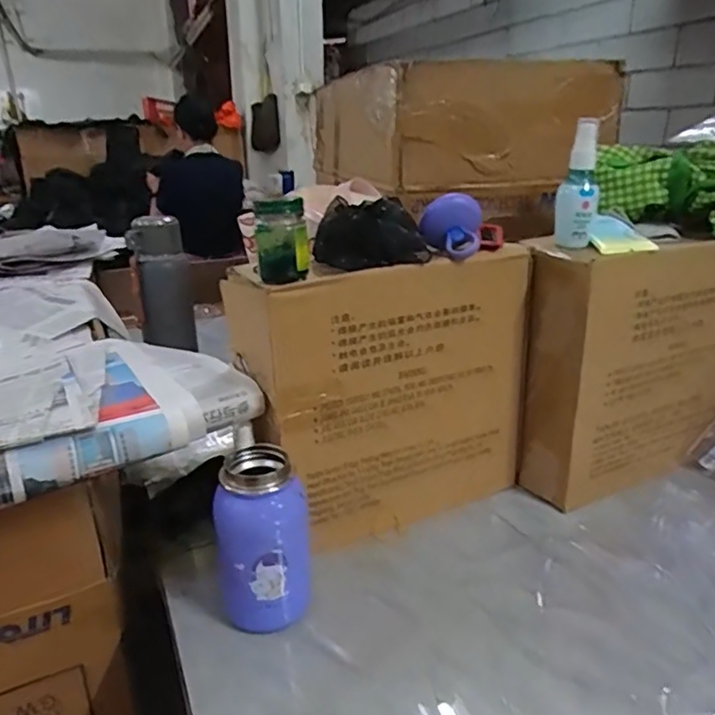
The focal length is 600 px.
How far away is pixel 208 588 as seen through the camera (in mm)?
549

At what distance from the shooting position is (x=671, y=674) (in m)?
0.451

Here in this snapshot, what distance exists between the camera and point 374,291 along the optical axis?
53.7cm

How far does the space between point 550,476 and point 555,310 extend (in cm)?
18.5

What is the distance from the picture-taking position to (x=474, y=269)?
22.77 inches

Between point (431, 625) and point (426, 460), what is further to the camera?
point (426, 460)

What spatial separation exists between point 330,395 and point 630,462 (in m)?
0.369

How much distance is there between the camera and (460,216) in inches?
23.11

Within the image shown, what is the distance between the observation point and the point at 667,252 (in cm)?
60.3

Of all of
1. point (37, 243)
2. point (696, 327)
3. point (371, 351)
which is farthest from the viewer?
point (37, 243)

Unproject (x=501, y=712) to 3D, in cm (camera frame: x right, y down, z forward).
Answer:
(10.3, 25.3, 43.1)

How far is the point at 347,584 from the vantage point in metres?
0.551

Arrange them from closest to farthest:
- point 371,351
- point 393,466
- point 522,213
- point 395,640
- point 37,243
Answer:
1. point 395,640
2. point 371,351
3. point 393,466
4. point 522,213
5. point 37,243

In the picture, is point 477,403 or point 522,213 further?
point 522,213

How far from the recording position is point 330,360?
537mm

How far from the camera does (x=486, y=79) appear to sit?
2.489ft

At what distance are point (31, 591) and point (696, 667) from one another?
55.9cm

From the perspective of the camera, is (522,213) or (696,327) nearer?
(696,327)

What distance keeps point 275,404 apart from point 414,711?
0.260m

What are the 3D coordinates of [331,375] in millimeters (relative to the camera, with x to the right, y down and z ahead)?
(-23, 16, 544)

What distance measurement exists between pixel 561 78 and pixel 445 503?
1.801 ft

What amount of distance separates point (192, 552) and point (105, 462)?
0.182m

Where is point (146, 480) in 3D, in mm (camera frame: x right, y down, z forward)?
(-247, 143, 706)
